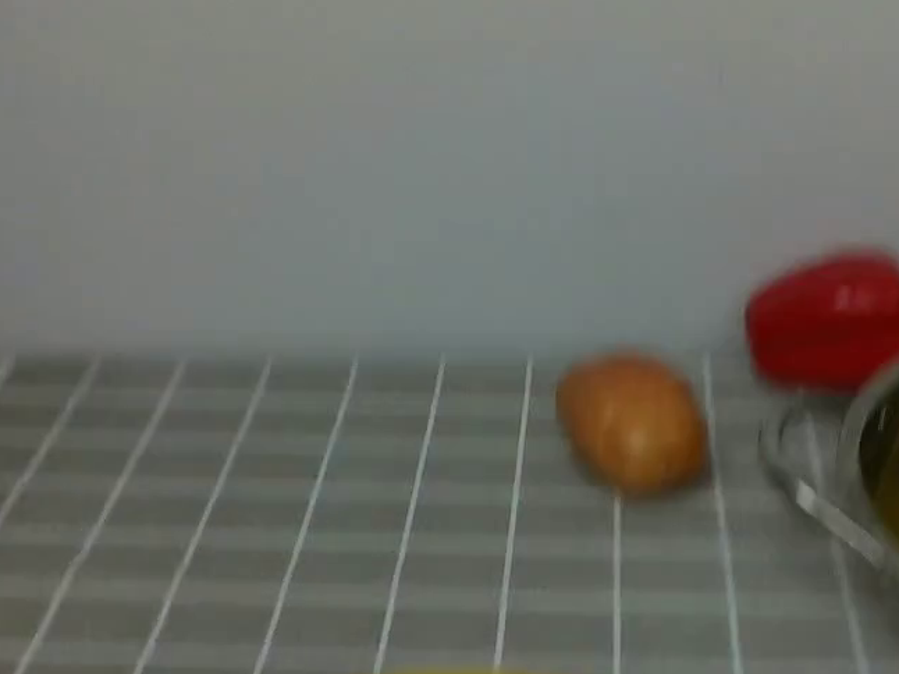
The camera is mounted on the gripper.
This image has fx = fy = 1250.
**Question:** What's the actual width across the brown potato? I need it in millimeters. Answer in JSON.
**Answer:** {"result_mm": 57}

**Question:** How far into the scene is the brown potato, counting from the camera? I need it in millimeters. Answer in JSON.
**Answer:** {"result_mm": 547}

